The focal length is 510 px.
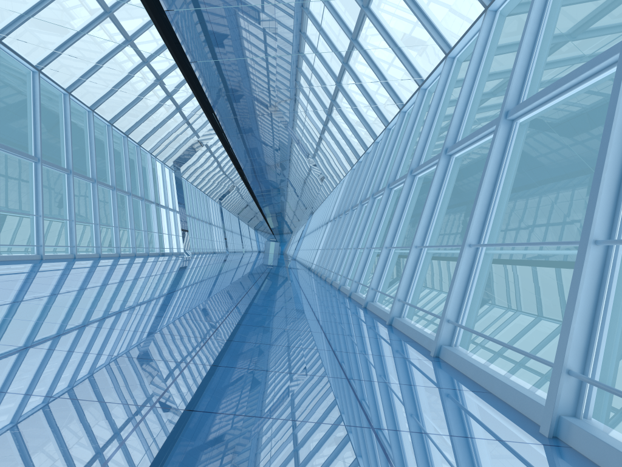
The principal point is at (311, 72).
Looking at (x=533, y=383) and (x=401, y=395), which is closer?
(x=401, y=395)

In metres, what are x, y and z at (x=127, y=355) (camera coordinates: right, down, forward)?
(-1.17, 1.80, 3.28)

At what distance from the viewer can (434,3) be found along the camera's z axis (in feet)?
24.4

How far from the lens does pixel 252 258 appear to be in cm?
3569

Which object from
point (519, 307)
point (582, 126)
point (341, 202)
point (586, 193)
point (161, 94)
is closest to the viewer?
point (161, 94)

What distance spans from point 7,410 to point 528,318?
31.6 m

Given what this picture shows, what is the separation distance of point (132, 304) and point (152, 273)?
18.2 ft

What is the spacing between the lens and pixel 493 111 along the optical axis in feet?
109

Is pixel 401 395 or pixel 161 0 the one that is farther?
pixel 161 0

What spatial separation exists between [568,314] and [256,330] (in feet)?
9.95

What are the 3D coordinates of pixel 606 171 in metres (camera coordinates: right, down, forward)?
(1.68, 0.56, 2.93)

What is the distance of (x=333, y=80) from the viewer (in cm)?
1045

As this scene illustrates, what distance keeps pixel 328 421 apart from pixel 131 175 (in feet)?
120

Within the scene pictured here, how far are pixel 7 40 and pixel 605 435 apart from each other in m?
12.0

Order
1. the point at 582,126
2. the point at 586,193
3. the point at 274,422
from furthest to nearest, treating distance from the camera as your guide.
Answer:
1. the point at 582,126
2. the point at 586,193
3. the point at 274,422

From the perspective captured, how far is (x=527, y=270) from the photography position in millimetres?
28886

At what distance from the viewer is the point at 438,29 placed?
838 centimetres

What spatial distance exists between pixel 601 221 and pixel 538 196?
3269cm

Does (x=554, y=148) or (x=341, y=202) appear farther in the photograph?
(x=554, y=148)

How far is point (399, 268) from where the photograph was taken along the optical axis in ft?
59.6

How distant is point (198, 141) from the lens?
54.2ft

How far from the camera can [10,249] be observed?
1159 inches

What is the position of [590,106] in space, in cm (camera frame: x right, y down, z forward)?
(2160, 255, 3971)
